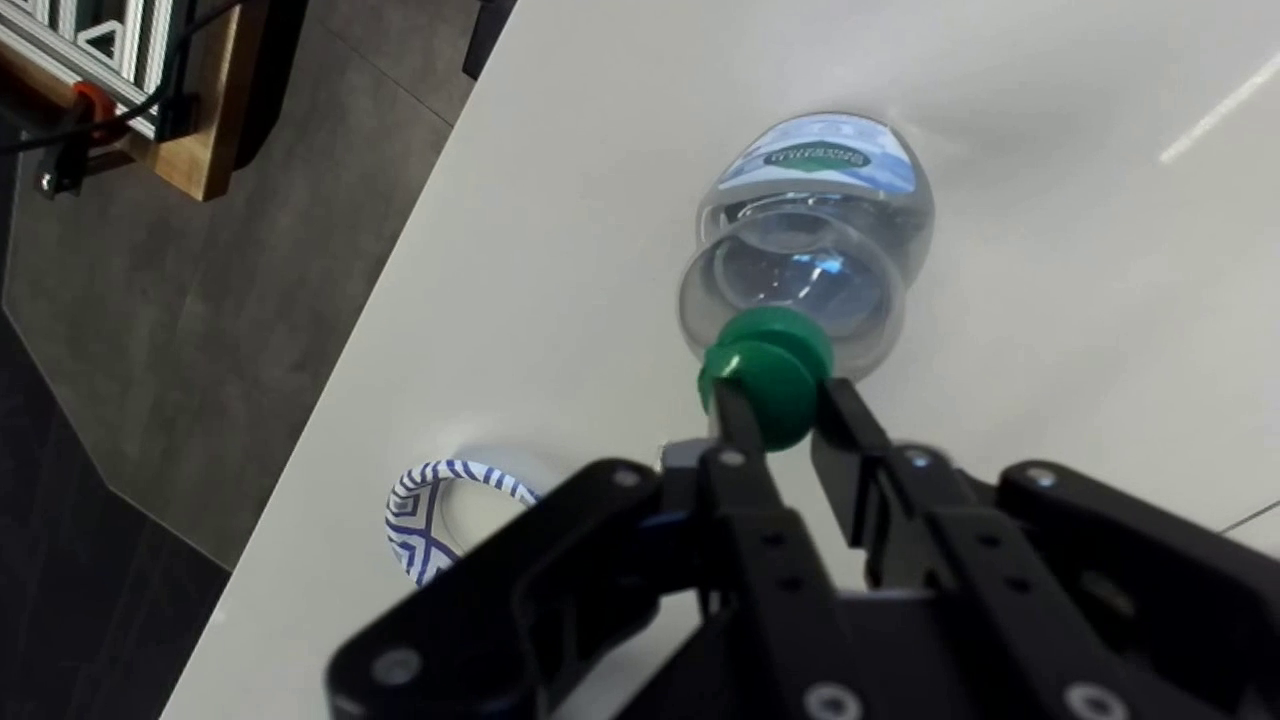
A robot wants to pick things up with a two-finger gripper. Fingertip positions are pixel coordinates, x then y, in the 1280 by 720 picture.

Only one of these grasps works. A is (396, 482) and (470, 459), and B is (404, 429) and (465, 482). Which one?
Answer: B

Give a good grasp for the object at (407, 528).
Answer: [[404, 451], [454, 494]]

